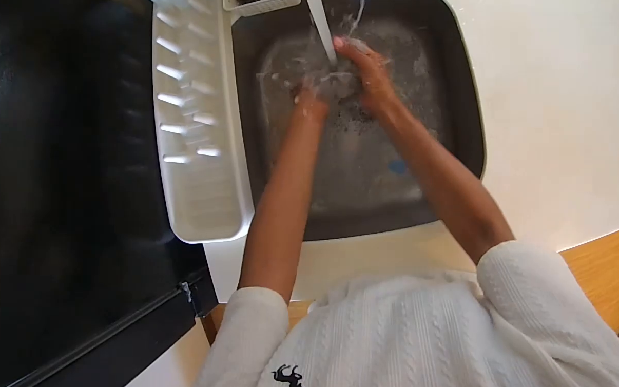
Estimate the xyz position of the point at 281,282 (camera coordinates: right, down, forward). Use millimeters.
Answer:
(-31, 98, 336)

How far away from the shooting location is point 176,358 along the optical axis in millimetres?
383

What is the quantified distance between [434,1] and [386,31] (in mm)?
134

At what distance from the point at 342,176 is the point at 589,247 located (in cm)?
114.7

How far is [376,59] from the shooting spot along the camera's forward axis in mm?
410

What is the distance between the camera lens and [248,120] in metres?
0.624

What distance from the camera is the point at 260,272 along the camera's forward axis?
0.340 metres

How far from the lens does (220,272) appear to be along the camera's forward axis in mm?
493

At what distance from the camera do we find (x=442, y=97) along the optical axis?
1.780 feet

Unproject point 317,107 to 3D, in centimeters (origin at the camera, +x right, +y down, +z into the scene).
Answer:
(1.1, -12.5, 44.9)

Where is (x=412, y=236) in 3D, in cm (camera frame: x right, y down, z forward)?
(14.3, 6.1, 42.3)

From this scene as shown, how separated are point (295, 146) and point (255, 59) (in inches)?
11.08

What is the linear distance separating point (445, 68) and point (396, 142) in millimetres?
236

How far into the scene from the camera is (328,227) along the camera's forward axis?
0.685 m

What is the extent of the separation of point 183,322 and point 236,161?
0.275 metres

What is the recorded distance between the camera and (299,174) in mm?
407

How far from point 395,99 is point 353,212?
0.311 meters

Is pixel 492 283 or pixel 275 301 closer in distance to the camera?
pixel 492 283

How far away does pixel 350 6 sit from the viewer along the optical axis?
0.438 m
